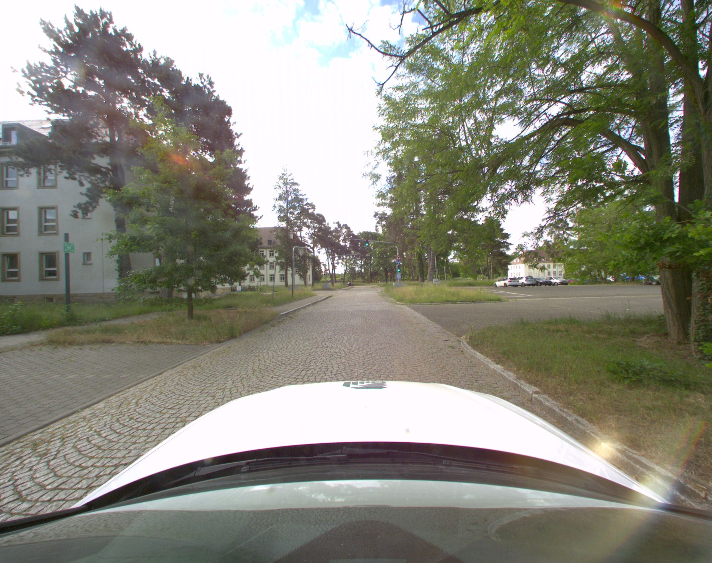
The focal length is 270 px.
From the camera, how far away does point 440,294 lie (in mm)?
19469

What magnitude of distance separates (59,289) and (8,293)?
159 inches

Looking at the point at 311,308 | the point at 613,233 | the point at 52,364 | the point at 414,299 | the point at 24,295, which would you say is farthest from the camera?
the point at 24,295

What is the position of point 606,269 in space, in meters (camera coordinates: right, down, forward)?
(2.82, -0.12, 3.07)

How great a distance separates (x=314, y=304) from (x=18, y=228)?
82.7 feet

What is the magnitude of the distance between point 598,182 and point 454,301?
46.7 feet

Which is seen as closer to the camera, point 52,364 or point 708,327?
point 708,327

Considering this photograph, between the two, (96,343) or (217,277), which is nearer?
(96,343)

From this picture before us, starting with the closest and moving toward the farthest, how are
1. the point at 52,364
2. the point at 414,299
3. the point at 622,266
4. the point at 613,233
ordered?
the point at 613,233 → the point at 622,266 → the point at 52,364 → the point at 414,299

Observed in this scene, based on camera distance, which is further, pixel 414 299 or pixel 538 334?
pixel 414 299

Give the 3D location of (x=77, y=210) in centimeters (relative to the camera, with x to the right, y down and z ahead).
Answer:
(-2167, -519, 2035)

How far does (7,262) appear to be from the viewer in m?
20.6

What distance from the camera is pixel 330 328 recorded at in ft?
28.1

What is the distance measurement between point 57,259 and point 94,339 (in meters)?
23.1

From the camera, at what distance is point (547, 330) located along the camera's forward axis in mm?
6203

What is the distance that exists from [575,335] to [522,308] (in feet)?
25.0

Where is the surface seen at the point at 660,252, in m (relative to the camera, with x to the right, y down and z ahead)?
(3.28, -0.30, 2.92)

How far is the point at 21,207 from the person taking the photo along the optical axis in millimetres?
20384

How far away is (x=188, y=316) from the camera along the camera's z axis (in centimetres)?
1015

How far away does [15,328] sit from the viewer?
8.68 metres

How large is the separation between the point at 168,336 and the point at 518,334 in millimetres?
9444

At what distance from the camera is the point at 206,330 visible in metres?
7.75

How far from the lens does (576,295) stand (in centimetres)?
1913
